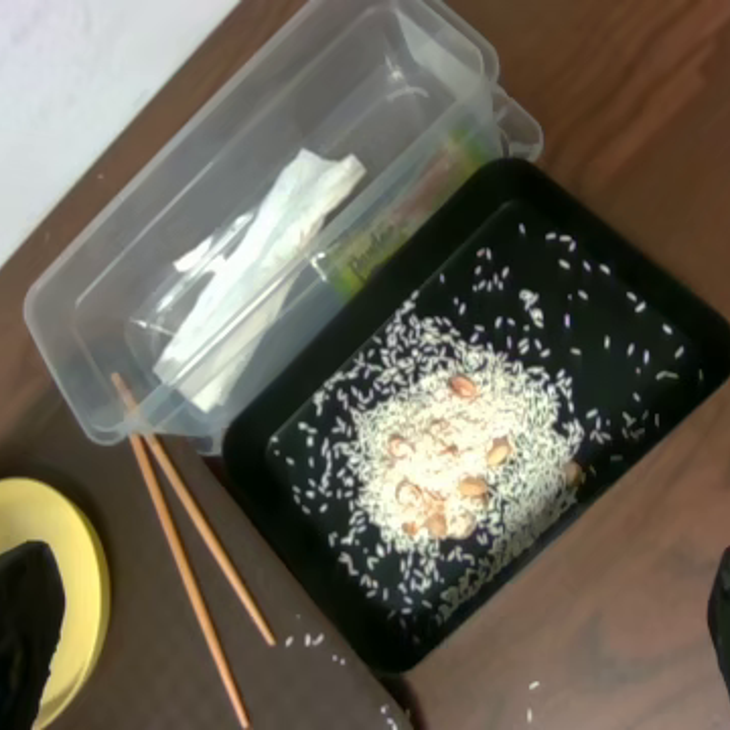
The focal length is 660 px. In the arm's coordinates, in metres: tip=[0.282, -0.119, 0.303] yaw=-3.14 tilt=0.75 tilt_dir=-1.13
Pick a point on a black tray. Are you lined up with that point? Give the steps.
Black tray: pixel (637, 311)
Going straight down, the gripper lands at: (578, 542)
Gap right in the picture ≈ 0.042 m
Gap up in the picture ≈ 0.132 m
Picture right, in the arm's axes = (cos(yaw), sin(yaw)) = (cos(-3.14), sin(-3.14)) = (-1.000, -0.002)
Picture up, in the arm's axes = (-sin(yaw), cos(yaw)) = (0.002, -1.000)
Move = gap right × picture right + gap up × picture up = 0.042 × (-1.000, -0.002) + 0.132 × (0.002, -1.000) = (-0.042, -0.132) m
Target = tip + move = (0.282, -0.119) + (-0.042, -0.132) = (0.240, -0.251) m
Length of the move = √((-0.042)² + (-0.132)²) = 0.139 m
Lined up (within 0.02 m)? 0.139 ≥ 0.02, so no
